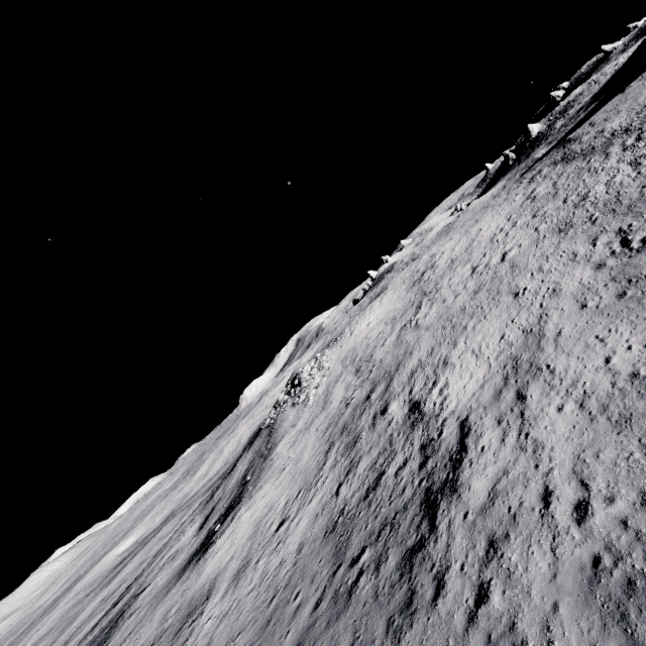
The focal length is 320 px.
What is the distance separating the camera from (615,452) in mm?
8898

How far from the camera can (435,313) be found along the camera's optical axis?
1126 inches

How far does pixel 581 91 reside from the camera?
63.3 m

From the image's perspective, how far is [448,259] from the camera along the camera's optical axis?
125ft

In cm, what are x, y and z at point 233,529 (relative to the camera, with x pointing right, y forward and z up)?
(-729, 2634, -1684)

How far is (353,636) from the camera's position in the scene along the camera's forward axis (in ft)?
34.2

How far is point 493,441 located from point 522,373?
3.79m

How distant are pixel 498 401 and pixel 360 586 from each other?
30.6 ft

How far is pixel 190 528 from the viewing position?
42781mm

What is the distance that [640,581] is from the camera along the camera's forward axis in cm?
645

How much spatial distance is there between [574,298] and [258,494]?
2735cm

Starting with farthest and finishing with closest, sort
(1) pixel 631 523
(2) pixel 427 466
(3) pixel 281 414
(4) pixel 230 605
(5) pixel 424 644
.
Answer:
(3) pixel 281 414, (4) pixel 230 605, (2) pixel 427 466, (5) pixel 424 644, (1) pixel 631 523

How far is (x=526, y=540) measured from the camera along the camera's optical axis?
8.78 meters

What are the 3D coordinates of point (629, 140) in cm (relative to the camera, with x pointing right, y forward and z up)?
(2294, 2419, 1364)

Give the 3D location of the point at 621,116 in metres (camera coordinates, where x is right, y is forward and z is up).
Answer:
(26.81, 29.03, 18.55)

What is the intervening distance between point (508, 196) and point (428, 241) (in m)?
24.6

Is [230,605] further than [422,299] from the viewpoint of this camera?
No

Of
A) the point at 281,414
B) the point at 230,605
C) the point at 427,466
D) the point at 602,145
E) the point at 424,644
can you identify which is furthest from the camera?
the point at 281,414

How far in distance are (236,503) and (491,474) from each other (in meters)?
28.5

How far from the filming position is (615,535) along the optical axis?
7387 millimetres

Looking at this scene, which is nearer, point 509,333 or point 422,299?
point 509,333

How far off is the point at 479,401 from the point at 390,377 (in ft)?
35.4

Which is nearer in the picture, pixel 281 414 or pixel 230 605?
pixel 230 605
